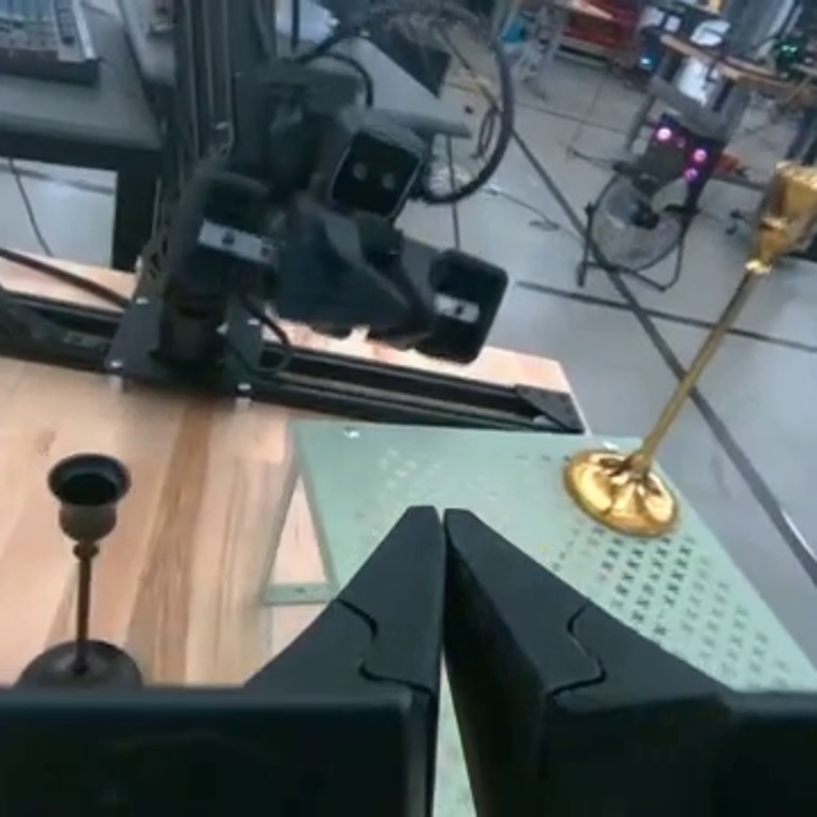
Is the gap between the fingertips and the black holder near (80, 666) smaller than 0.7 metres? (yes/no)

yes

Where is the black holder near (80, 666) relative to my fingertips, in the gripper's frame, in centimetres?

left by 16.3 centimetres, down by 20.1 centimetres, forward by 21.6 centimetres

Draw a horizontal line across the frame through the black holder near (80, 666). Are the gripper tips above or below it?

above

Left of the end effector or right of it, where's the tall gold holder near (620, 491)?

right

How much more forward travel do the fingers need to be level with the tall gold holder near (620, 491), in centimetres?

around 27.1 centimetres

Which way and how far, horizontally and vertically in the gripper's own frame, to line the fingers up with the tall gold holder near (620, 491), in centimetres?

right by 12.4 centimetres, down by 12.8 centimetres

